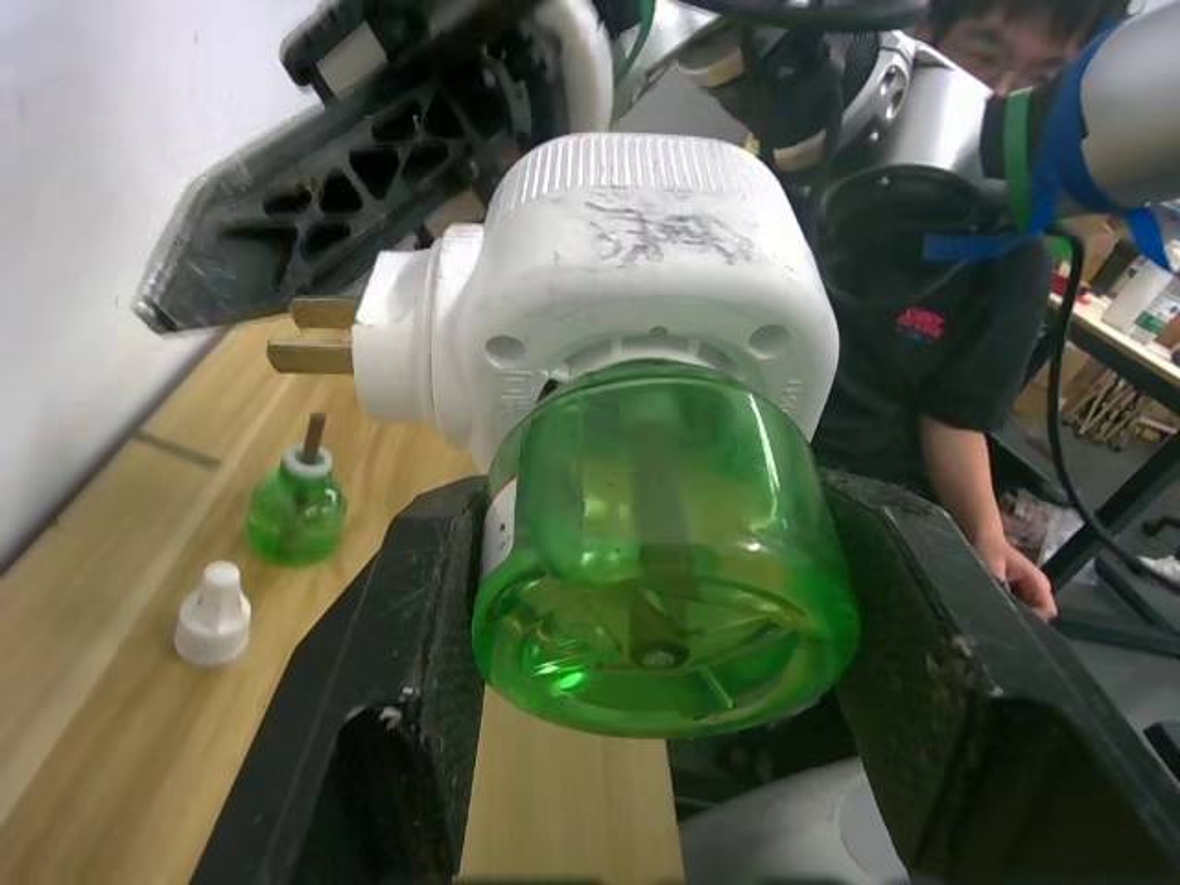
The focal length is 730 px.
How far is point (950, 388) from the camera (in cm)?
89.5
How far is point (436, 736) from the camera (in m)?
0.062
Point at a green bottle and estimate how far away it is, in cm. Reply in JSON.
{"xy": [666, 594], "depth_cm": 7.0}
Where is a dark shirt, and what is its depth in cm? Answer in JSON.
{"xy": [944, 354], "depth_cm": 88.1}
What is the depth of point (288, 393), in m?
0.428
